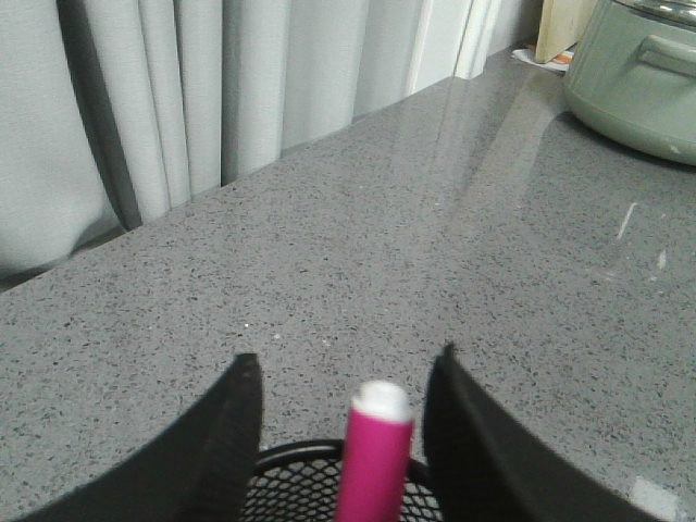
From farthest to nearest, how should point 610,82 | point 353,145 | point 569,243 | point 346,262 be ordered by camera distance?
1. point 610,82
2. point 353,145
3. point 569,243
4. point 346,262

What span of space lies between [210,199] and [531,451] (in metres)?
0.341

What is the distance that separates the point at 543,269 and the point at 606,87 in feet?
0.964

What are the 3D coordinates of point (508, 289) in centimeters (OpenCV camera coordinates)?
(10.5, 3.3, 35.3)

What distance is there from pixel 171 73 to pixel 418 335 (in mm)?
237

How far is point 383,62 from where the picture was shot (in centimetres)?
57.0

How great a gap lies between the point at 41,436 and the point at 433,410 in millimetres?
194

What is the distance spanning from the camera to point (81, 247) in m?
0.369

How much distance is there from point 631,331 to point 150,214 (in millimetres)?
334

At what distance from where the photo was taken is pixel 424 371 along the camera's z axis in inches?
11.24

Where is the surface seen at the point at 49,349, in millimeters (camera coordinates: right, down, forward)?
(-145, 53, 262)

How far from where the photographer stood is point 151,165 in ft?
1.226

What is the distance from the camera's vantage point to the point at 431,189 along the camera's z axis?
1.473 feet

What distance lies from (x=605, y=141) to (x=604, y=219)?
17.8cm

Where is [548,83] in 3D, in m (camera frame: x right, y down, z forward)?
(0.274, -0.214, 0.740)

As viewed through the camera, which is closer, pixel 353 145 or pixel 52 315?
pixel 52 315

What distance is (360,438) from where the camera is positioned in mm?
99

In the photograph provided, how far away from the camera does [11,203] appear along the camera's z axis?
32.9cm

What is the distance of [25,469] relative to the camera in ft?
0.702

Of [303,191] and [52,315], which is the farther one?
[303,191]

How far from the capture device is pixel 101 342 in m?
0.270

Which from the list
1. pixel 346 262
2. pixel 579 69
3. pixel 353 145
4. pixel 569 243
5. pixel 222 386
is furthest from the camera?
pixel 579 69

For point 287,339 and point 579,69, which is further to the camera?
point 579,69
